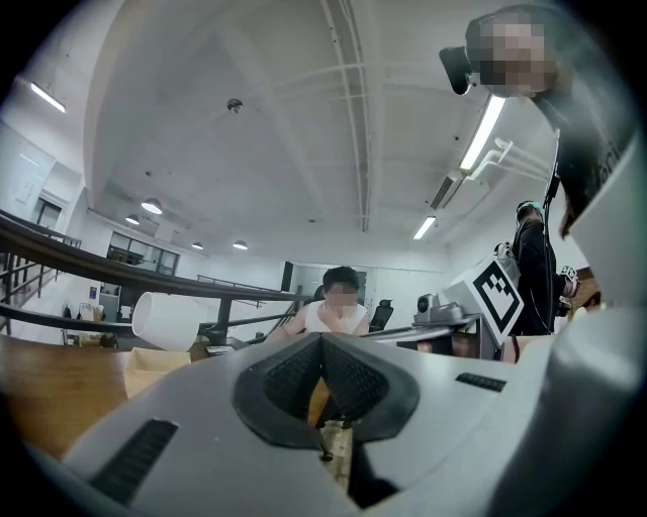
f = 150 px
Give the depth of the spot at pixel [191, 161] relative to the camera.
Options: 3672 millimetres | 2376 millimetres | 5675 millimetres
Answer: 2376 millimetres
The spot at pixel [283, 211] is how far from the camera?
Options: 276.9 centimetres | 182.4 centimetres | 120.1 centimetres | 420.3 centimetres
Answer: 420.3 centimetres
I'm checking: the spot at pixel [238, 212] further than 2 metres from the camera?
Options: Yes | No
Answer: Yes
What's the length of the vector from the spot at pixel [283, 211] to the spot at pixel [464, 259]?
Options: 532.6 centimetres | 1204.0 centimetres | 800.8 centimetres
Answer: 532.6 centimetres
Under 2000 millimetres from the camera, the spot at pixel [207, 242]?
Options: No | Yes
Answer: No
